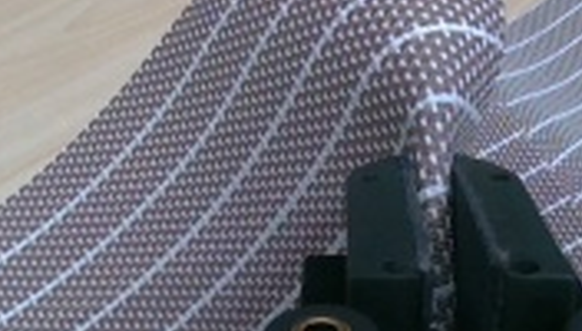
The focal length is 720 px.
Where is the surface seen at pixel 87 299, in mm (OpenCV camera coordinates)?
(-56, 37, 206)

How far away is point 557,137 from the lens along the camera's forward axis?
0.853 feet

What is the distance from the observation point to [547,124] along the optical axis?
0.266 meters

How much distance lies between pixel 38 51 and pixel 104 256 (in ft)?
0.372

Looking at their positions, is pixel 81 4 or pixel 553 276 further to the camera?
pixel 81 4

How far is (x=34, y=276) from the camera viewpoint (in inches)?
8.41

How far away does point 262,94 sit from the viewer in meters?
0.173

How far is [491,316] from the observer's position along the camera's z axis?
7.9 cm

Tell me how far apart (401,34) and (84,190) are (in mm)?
121

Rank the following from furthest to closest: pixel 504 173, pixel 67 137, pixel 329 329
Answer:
pixel 67 137 → pixel 504 173 → pixel 329 329

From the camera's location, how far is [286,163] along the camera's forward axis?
0.168 metres

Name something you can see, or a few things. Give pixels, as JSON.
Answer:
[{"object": "mesh", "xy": [209, 203]}]

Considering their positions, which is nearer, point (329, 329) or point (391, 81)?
point (329, 329)

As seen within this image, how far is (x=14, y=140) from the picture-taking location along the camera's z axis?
0.257 m

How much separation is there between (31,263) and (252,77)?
91 mm

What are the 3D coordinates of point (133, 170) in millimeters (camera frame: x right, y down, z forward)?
(-44, 1, 208)

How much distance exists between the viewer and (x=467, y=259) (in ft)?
0.301

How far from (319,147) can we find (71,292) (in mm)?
92
